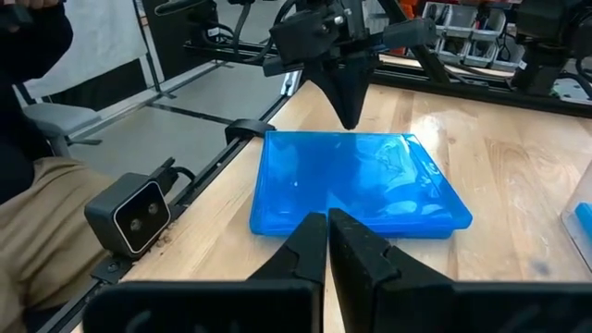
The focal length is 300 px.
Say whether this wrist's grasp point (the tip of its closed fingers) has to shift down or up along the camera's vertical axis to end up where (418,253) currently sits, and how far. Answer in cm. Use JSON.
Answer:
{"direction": "down", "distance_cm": 5.2}

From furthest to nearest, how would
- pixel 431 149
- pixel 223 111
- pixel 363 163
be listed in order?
pixel 223 111, pixel 431 149, pixel 363 163

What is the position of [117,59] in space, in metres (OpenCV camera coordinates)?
(-1.291, -0.762, 2.120)

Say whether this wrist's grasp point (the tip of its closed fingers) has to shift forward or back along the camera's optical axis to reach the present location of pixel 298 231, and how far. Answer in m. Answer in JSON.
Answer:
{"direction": "back", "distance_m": 0.025}

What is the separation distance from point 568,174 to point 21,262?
2.634ft

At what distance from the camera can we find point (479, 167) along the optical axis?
1.101ft

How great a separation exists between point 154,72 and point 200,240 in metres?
2.610

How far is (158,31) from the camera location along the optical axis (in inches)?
94.40

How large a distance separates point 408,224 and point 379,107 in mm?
254

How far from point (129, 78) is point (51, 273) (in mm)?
2096

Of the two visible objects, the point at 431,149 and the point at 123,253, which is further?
the point at 431,149

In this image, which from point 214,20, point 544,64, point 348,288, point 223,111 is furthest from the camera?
point 223,111

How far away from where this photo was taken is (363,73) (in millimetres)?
313

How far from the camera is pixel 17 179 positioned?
1.890ft

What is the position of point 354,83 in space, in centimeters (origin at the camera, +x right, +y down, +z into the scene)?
(5.9, -8.6, 31.3)

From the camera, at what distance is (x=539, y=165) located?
343mm

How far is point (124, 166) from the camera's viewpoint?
5.414ft

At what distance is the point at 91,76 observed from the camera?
1.978m

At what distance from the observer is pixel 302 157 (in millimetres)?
310

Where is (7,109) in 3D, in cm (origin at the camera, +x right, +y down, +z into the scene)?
(-56.7, -11.1, 58.1)

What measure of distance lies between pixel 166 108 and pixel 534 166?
7.570 feet

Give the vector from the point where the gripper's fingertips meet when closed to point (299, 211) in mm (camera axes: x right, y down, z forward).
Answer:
(-10, 19, 142)

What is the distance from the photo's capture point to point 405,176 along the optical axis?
28.9cm

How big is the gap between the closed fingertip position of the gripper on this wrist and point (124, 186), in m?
0.175

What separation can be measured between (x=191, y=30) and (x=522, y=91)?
0.597 m

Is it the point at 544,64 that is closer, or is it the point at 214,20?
the point at 544,64

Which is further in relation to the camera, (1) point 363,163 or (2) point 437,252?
(1) point 363,163
